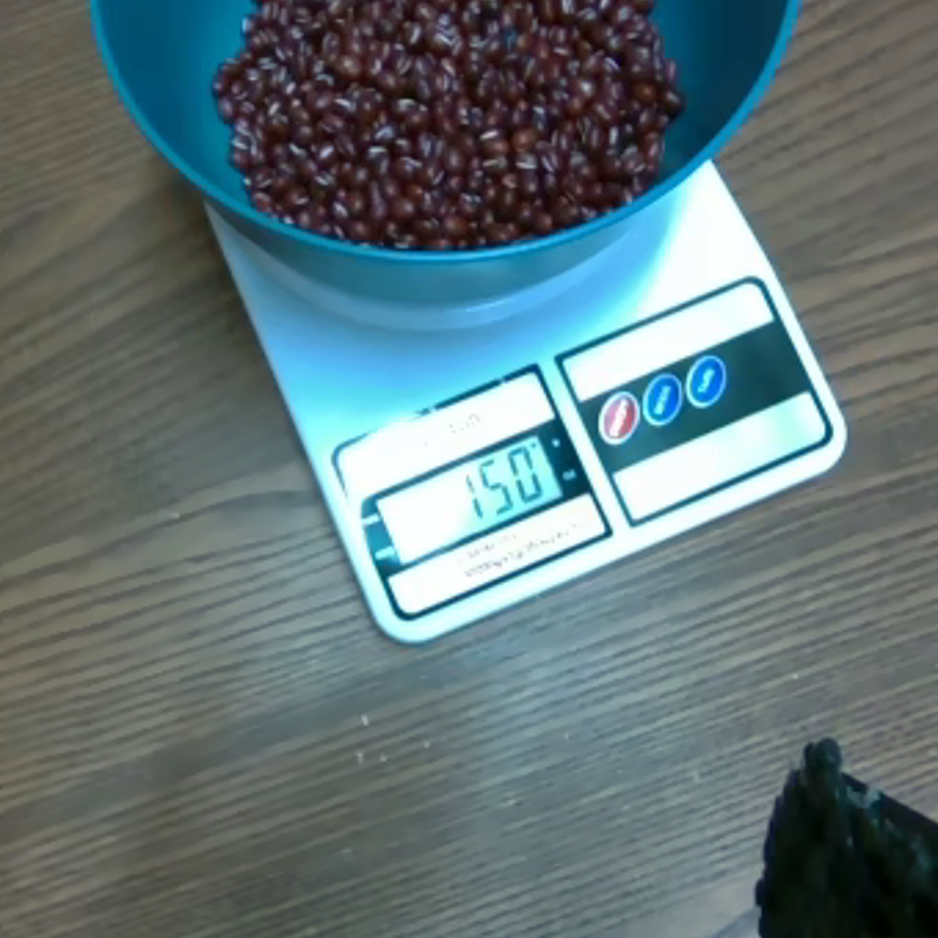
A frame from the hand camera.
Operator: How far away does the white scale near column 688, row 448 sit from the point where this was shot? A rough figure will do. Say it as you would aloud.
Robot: Twenty-seven centimetres
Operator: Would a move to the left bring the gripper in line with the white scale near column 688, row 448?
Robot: No
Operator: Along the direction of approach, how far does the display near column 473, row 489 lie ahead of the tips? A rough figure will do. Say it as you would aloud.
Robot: Seventeen centimetres
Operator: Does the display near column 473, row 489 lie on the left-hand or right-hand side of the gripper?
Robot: Right
